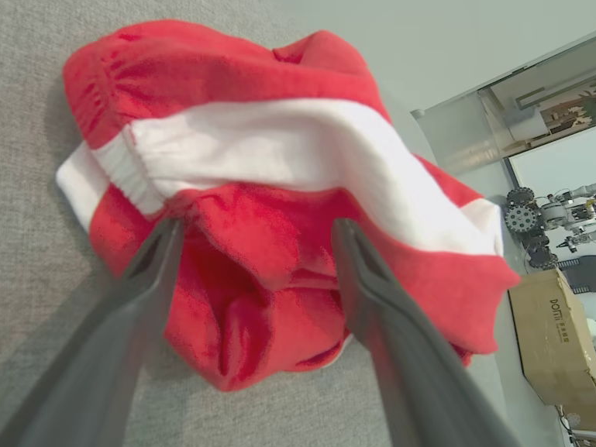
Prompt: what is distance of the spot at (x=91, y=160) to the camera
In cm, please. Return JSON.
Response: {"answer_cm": 10.5}

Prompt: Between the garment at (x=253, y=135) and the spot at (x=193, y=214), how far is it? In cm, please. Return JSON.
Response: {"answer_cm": 2.4}

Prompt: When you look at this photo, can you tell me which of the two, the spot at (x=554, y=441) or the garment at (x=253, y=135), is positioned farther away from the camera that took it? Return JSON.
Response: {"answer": "spot at (x=554, y=441)"}

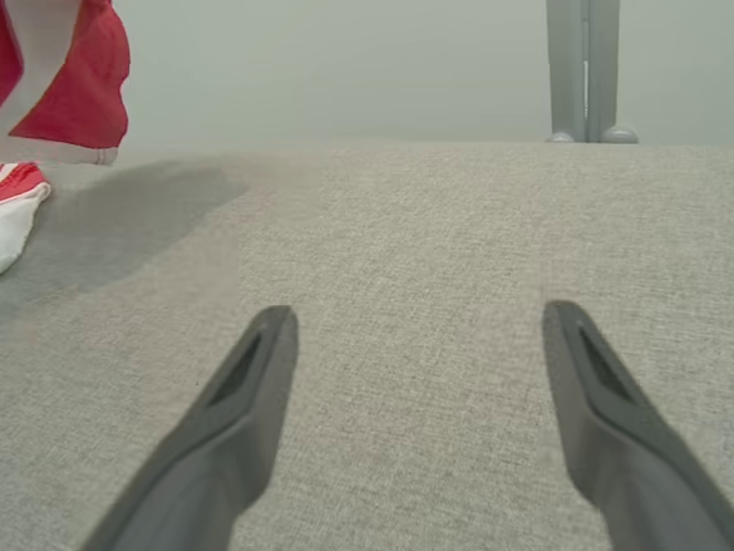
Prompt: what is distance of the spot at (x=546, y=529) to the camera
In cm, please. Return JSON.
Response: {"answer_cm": 17.2}

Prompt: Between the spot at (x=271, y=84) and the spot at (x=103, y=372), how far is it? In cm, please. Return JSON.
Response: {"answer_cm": 64.0}

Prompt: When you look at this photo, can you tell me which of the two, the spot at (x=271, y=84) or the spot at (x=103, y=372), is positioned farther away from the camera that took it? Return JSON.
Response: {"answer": "spot at (x=271, y=84)"}

